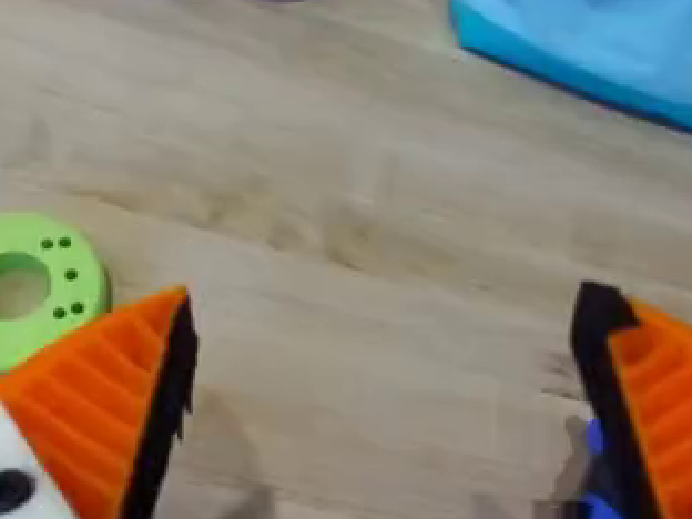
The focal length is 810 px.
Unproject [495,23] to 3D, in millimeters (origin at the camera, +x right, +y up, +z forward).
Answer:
(100, 158, 540)

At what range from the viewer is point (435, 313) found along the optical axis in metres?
0.466

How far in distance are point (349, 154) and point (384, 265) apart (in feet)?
0.259

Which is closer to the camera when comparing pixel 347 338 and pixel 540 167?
pixel 347 338

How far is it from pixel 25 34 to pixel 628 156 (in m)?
0.396

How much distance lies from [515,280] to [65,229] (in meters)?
0.256

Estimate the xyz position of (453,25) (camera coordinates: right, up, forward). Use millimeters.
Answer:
(76, 166, 575)

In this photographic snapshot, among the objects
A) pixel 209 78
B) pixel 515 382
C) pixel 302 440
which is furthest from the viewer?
pixel 209 78

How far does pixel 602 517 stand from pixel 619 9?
320mm

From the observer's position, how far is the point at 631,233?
517 millimetres

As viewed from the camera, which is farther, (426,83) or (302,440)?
(426,83)

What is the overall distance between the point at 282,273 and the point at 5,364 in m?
0.150

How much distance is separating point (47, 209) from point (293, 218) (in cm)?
13.6

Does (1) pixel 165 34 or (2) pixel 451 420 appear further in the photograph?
(1) pixel 165 34

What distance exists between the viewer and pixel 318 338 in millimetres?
446

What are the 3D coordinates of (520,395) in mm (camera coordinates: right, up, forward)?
(98, -77, 451)

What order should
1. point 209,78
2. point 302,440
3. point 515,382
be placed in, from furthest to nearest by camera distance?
1. point 209,78
2. point 515,382
3. point 302,440

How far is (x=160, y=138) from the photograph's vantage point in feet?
1.601

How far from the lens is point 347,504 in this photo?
40.7 centimetres

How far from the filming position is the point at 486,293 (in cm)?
47.8

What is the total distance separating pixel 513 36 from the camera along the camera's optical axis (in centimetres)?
54.1

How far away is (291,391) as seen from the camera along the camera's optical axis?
42.9 centimetres

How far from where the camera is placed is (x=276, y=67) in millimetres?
528
